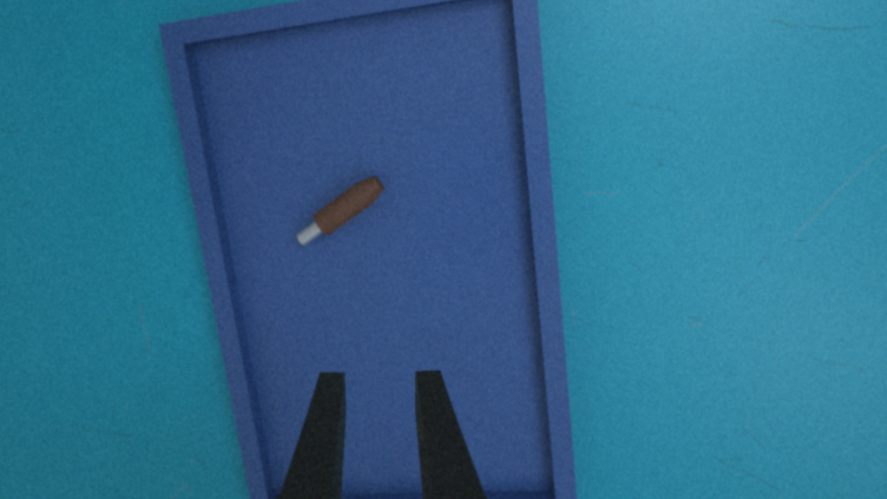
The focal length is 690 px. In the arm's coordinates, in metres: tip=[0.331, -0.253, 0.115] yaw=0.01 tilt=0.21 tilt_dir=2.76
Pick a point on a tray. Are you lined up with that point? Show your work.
Tray: at (406, 260)
Where the gripper would land: (437, 263)
Gap right in the image ≈ -0.011 m
Gap up in the image ≈ 0.000 m
Image right, in the arm's axes = (cos(yaw), sin(yaw)) = (cos(0.01), sin(0.01)) = (1.000, 0.010)
Image up, in the arm's axes = (-sin(yaw), cos(yaw)) = (-0.010, 1.000)
Move = gap right · image right + gap up · image up = -0.011 · (1.000, 0.010) + 0.000 · (-0.010, 1.000) = (-0.011, 0.000) m
New position = tip + move = (0.331, -0.253) + (-0.011, 0.000) = (0.320, -0.253) m
Length of the move = √((-0.011)² + 0.000²) = 0.011 m
Lined up (within 0.02 m)? 0.011 < 0.02, so yes
